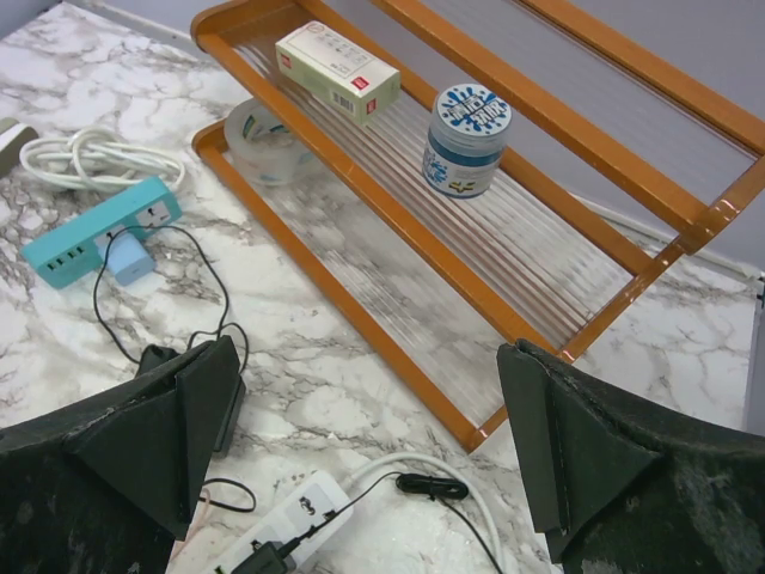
How far do I need to slide sideways to line up with the pale blue plug at [132, 262]?
Answer:
0.267 meters to the left
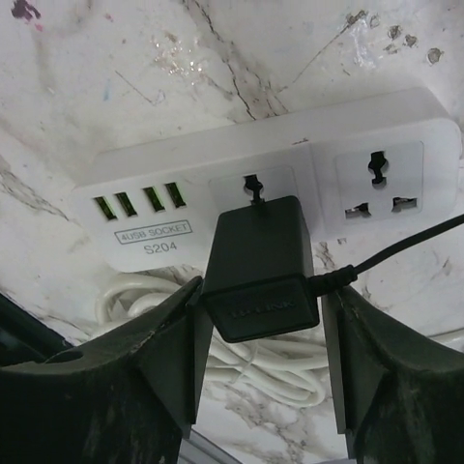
How far do I need to slide sideways to line up with the plug at [257, 295]?
Answer:
0.003 meters to the left
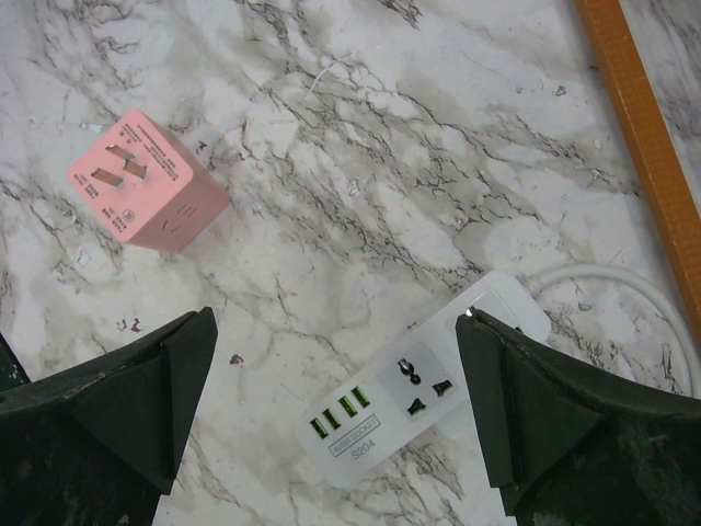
How far do I need to slide sideways to line up with the white power strip at [414, 384]?
Answer:
0.041 meters to the right
